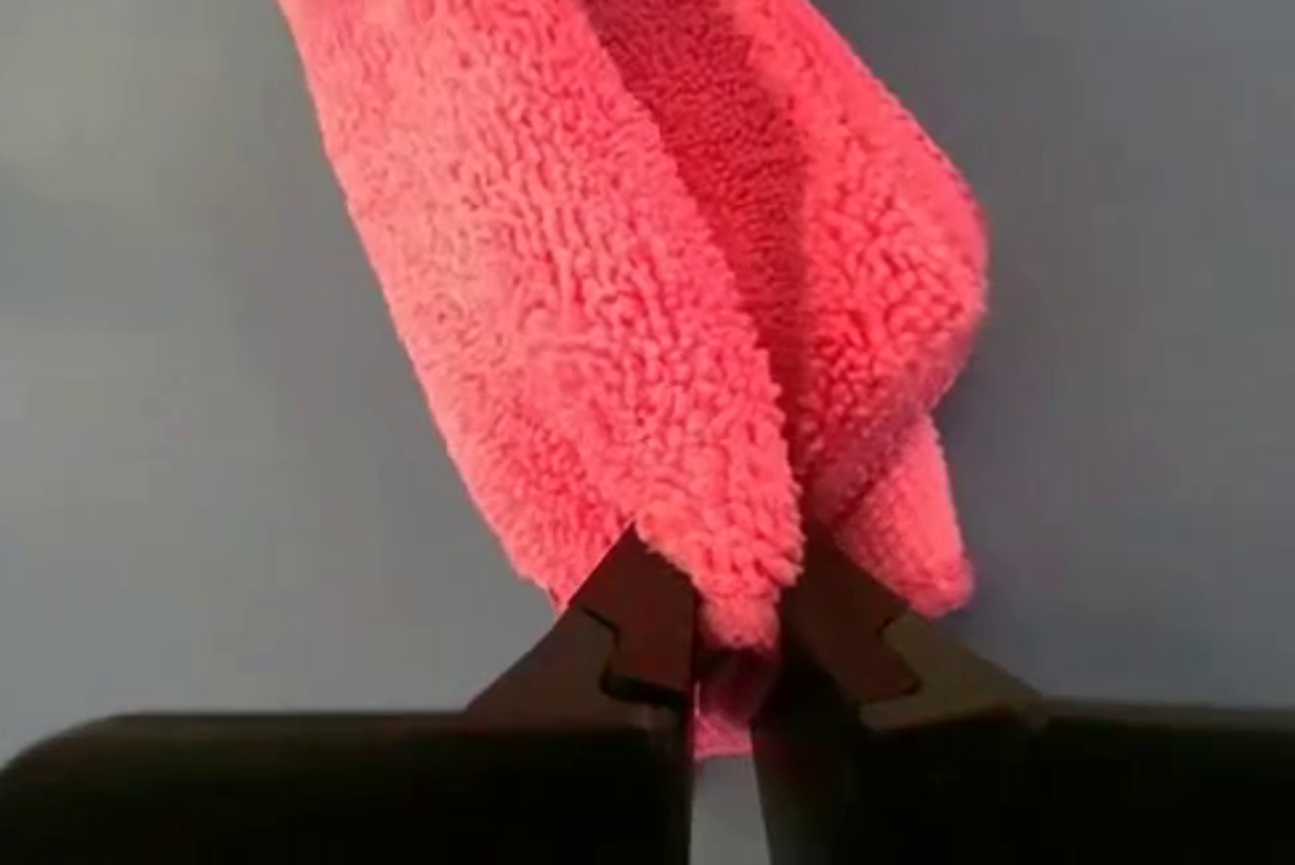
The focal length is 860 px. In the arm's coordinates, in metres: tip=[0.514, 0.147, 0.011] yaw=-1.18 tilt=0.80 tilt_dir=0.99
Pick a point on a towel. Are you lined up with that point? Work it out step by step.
Towel: at (618, 280)
Where the gripper would land if lowered straight down: (704, 536)
Gap right in the image ≈ 0.000 m
Gap up in the image ≈ 0.027 m
Image right, in the arm's axes = (cos(yaw), sin(yaw)) = (cos(-1.18), sin(-1.18)) = (0.381, -0.925)
Image up, in the arm's axes = (-sin(yaw), cos(yaw)) = (0.925, 0.381)
Move = gap right × image right + gap up × image up = 0.000 × (0.381, -0.925) + 0.027 × (0.925, 0.381) = (0.025, 0.010) m
New position = tip + move = (0.514, 0.147) + (0.025, 0.010) = (0.539, 0.157) m
Length of the move = √(0.025² + 0.010²) = 0.027 m
Lined up (within 0.02 m)? 0.027 ≥ 0.02, so no
